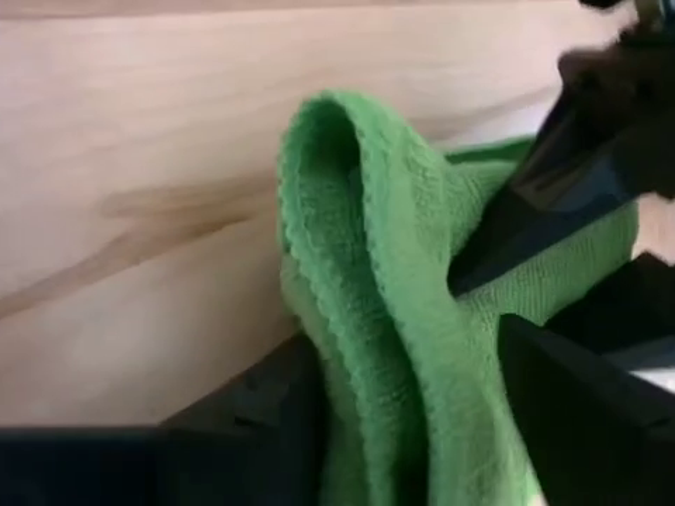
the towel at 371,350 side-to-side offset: 1.1 cm left
